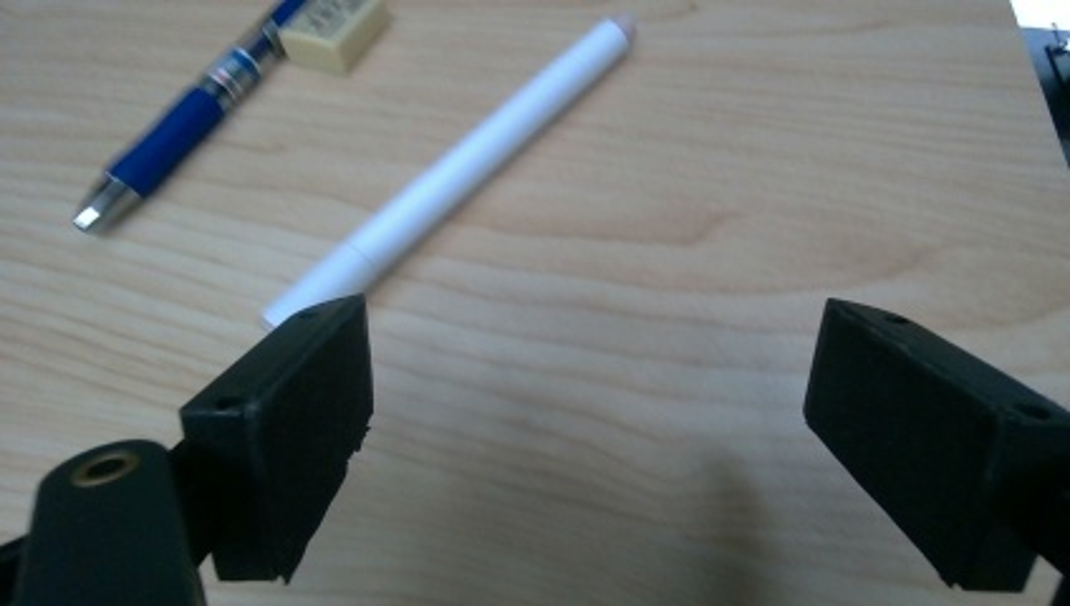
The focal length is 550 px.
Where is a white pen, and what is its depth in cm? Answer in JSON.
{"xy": [384, 238], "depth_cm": 13.8}
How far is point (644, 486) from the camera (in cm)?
11.5
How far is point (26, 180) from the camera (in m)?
0.168
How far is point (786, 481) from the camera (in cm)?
11.4
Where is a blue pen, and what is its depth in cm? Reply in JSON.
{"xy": [142, 167], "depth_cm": 15.7}
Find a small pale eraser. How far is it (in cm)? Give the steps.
Location: (329, 34)
Edges: (281, 37), (374, 37)
Apparent size = 374 − 281 = 93 px
Real size ≈ 3.0 cm
Distance from the camera = focal length × real size ÷ apparent size = 550 × 3.0 ÷ 93 = 17.7 cm
